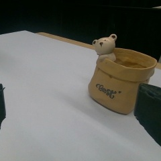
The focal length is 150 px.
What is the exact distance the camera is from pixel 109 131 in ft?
0.655

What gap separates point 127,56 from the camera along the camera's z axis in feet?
0.823

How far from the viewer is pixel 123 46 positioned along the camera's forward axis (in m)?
1.789

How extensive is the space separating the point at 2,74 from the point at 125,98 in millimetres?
252

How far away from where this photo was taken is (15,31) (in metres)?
1.274

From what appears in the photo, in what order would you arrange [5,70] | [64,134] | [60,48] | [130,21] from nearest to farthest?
1. [64,134]
2. [5,70]
3. [60,48]
4. [130,21]

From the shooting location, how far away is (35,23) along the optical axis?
1.440 metres

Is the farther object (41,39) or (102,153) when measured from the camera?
(41,39)

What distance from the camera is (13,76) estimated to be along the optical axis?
0.298 meters

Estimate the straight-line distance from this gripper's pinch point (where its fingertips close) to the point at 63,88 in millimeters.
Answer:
167

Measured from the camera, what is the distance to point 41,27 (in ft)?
4.964

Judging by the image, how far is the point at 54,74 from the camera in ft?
1.062

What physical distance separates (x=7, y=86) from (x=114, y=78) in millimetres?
192

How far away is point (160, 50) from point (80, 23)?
0.893 metres

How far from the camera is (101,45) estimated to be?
20.7cm

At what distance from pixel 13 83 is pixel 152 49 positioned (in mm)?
1723

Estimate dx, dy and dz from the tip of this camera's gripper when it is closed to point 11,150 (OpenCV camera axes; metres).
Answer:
(-0.069, 0.074, 0.043)

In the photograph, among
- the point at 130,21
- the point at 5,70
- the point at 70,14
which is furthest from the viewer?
the point at 130,21

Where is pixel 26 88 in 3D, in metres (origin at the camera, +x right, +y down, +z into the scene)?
(-0.102, 0.016, 0.263)

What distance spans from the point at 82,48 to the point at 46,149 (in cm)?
38.4

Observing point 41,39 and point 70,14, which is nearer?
point 41,39

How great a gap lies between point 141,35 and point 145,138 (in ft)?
5.493

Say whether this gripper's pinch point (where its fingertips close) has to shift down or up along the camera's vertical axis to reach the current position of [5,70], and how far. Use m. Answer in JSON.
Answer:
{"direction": "up", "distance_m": 0.029}

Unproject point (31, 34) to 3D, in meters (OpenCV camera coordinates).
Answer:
(-0.211, -0.201, 0.610)

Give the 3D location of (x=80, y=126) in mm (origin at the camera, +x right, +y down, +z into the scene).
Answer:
(-1, 63, 201)

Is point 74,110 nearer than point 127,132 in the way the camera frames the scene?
No

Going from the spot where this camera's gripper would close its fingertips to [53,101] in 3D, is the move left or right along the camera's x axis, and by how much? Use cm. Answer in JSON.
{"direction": "left", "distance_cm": 3.5}
